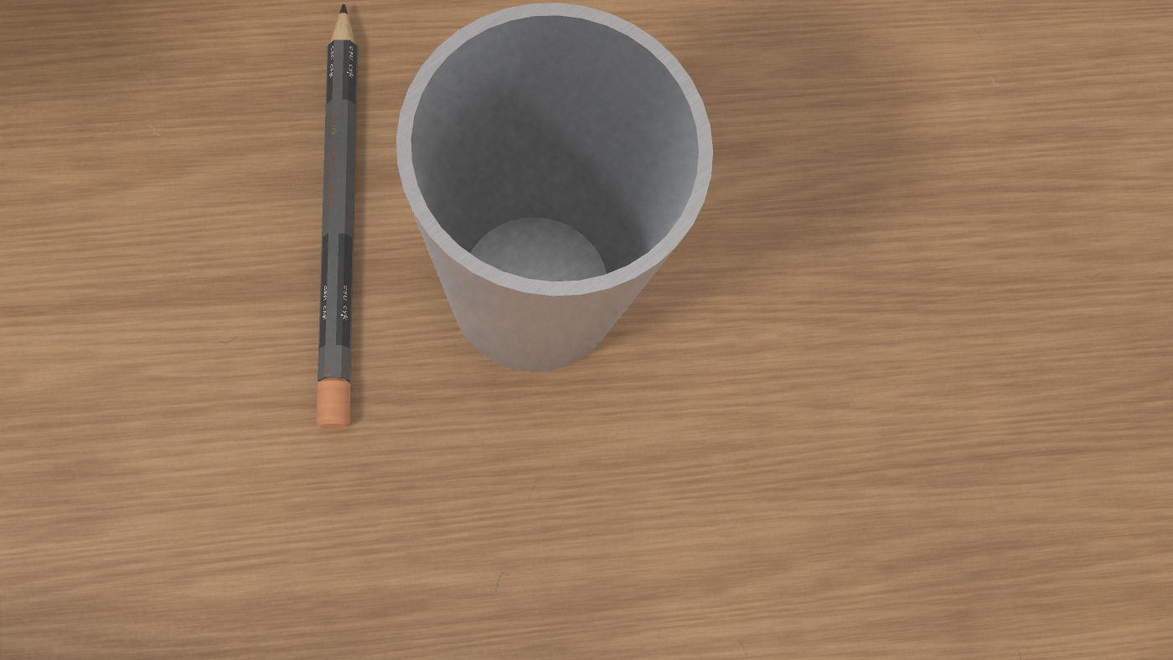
What is the distance between the camera and the pencil at pixel (338, 229)? Answer in cm.

37.9 cm

depth of the cup at pixel (550, 174)
Answer in cm.

36.5 cm

Give me the depth of the spot at pixel (1071, 484). Answer in cm.

38.3 cm

How far away from the viewer does the spot at pixel (271, 190) sit? Answer in cm.

38.9 cm

I want to know how far the pencil at pixel (338, 229) is from the cup at pixel (550, 174). Answer in cm.

6.0 cm

In this picture, how far from the camera is the spot at pixel (601, 290)? Answer in cm.

28.4 cm

